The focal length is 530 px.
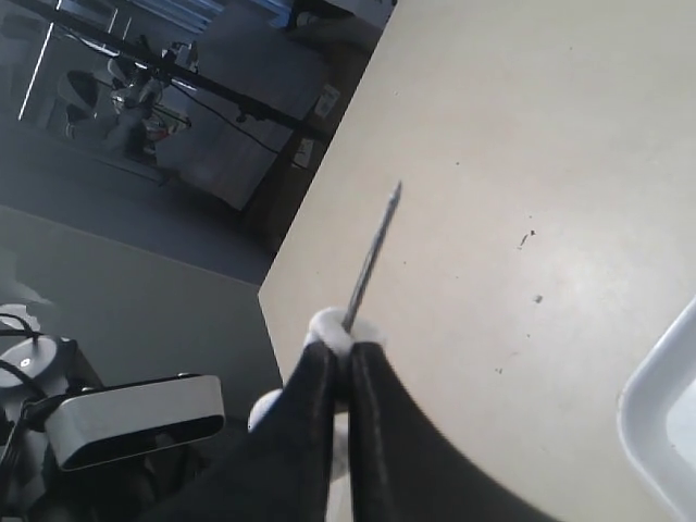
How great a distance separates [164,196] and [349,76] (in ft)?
2.836

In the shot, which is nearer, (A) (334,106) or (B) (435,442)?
(B) (435,442)

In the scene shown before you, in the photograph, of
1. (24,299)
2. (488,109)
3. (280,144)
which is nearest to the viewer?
(488,109)

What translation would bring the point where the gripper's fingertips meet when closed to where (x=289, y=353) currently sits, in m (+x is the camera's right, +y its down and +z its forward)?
(-0.074, 0.118, 0.578)

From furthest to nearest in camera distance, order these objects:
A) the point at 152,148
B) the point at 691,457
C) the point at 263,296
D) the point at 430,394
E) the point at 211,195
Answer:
1. the point at 152,148
2. the point at 211,195
3. the point at 263,296
4. the point at 430,394
5. the point at 691,457

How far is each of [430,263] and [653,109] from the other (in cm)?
21.2

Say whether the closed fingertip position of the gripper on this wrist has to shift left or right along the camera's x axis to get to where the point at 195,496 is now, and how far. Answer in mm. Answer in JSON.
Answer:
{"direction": "left", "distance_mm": 17}

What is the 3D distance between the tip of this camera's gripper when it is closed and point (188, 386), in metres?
0.196

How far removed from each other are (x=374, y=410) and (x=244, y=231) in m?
1.998

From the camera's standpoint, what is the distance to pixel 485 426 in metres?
0.344

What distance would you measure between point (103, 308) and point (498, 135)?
1405 millimetres

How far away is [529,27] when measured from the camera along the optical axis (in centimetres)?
47.3

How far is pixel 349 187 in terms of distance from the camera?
2.386 feet

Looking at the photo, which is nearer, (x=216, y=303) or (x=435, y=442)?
(x=435, y=442)

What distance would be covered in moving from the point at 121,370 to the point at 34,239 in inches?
17.85

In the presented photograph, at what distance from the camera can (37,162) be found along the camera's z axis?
1.896 metres

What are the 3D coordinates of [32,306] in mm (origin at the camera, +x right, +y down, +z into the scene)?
(-873, 186, 1500)

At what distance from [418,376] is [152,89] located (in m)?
2.416

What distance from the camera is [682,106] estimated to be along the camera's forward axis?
300mm

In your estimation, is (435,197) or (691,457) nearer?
(691,457)

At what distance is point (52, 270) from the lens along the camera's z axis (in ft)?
4.885

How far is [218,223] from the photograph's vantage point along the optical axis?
2.062 metres

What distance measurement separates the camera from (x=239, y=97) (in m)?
1.570

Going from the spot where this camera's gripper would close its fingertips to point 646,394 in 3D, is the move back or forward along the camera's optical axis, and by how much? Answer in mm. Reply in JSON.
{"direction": "forward", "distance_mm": 131}

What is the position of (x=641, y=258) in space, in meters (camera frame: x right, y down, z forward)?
(0.157, 0.010, 0.288)

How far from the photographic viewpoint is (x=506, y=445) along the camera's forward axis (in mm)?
323

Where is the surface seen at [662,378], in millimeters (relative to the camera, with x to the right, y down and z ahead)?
(145, 64, 248)
